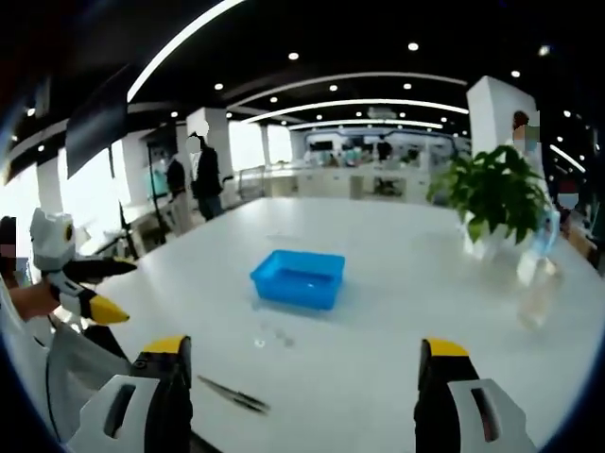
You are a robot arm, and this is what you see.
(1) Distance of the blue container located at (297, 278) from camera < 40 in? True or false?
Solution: true
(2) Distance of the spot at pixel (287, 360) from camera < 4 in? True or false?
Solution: false
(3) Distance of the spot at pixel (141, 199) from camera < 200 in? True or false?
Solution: true
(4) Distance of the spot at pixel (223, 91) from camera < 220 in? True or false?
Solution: true
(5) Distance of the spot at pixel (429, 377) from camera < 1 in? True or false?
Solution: false
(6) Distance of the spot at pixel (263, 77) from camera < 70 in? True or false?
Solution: false
